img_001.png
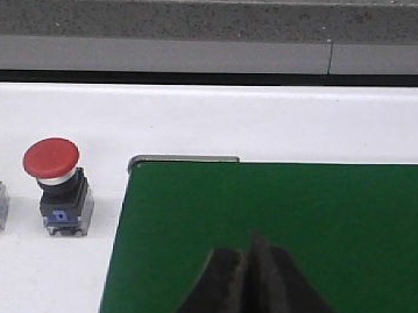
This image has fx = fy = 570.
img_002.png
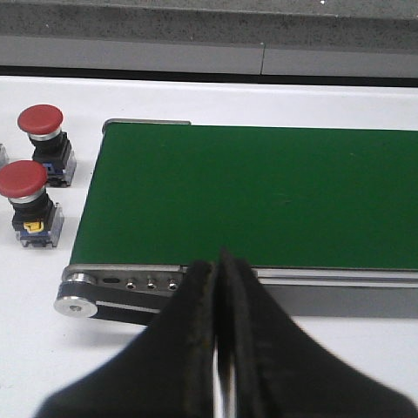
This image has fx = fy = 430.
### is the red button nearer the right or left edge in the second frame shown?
left

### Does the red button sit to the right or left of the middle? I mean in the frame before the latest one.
left

